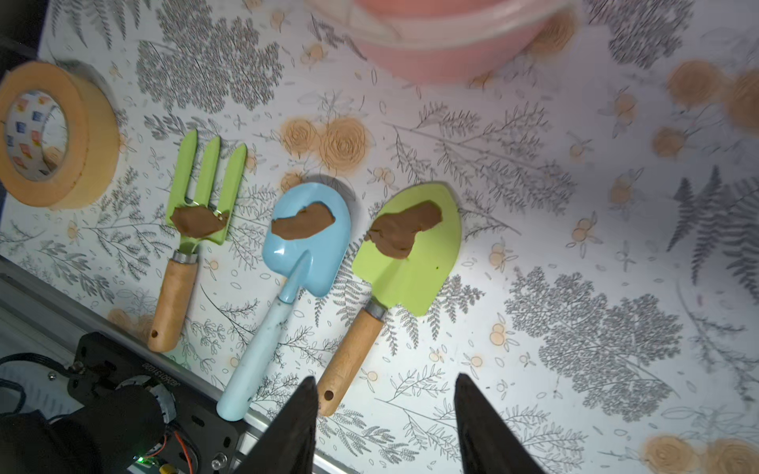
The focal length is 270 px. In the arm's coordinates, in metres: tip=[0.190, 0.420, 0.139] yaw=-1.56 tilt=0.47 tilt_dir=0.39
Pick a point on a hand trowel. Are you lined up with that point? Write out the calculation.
Hand trowel: at (407, 280)
Where the gripper would land: (412, 303)
Gap right in the image ≈ -0.004 m
Gap up in the image ≈ 0.016 m
Image right, in the arm's axes = (cos(yaw), sin(yaw)) = (cos(-1.56), sin(-1.56)) = (0.011, -1.000)
Image up, in the arm's axes = (-sin(yaw), cos(yaw)) = (1.000, 0.011)
Move = gap right × image right + gap up × image up = -0.004 × (0.011, -1.000) + 0.016 × (1.000, 0.011) = (0.016, 0.004) m
New position = tip + move = (0.190, 0.420) + (0.016, 0.004) = (0.206, 0.424) m
Distance to move = √(0.016² + 0.004²) = 0.016 m
Lined up (within 0.02 m)? 0.016 < 0.02, so yes
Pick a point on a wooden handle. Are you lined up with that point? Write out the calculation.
Wooden handle: at (180, 273)
Where the gripper would land: (412, 303)
Gap right in the image ≈ -0.205 m
Gap up in the image ≈ 0.016 m
Image right, in the arm's axes = (cos(yaw), sin(yaw)) = (cos(-1.56), sin(-1.56)) = (0.011, -1.000)
Image up, in the arm's axes = (-sin(yaw), cos(yaw)) = (1.000, 0.011)
Move = gap right × image right + gap up × image up = -0.205 × (0.011, -1.000) + 0.016 × (1.000, 0.011) = (0.014, 0.205) m
New position = tip + move = (0.190, 0.420) + (0.014, 0.205) = (0.204, 0.625) m
Distance to move = √(0.014² + 0.205²) = 0.205 m
Lined up (within 0.02 m)? 0.205 ≥ 0.02, so no
